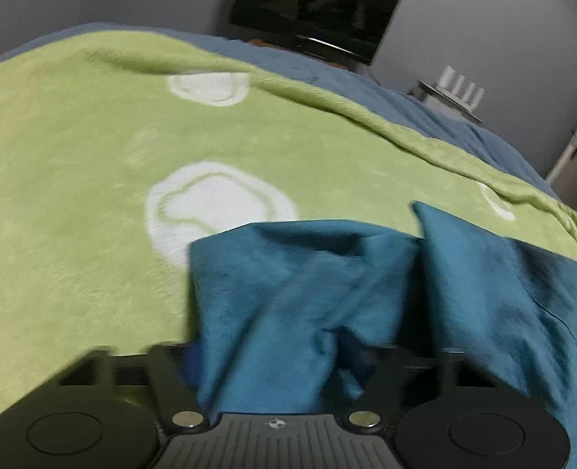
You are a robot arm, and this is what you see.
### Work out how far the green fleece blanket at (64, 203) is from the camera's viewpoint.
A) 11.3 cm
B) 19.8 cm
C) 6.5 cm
B)

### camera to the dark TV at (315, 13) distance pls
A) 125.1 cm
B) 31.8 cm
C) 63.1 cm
A)

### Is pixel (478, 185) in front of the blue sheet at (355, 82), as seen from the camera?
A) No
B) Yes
B)

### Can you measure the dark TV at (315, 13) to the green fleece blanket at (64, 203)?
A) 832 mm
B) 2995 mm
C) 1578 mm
C)

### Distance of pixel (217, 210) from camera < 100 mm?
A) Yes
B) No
B)

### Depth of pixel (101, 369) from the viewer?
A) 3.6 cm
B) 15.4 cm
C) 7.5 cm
C)

